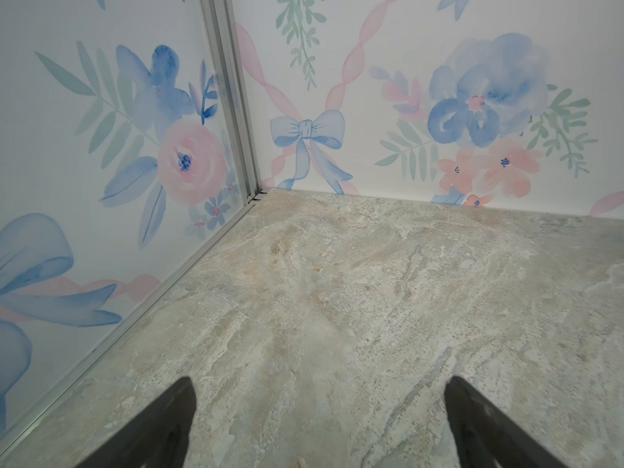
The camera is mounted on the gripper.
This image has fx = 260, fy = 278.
> what is distance of pixel 577,284 to the camera
a. 0.816 m
b. 1.430 m
c. 0.266 m
d. 0.465 m
c. 0.266 m
> What distance is there between pixel 373,274 and pixel 577,284?
a. 0.213 m
b. 0.426 m
a. 0.213 m
> Please tell me whether pixel 56,222 or pixel 439,38 is farther from the camera.
a. pixel 56,222
b. pixel 439,38
b. pixel 439,38
> What depth would a depth sensor at the camera report for pixel 373,274?
a. 0.148 m
b. 0.302 m
b. 0.302 m
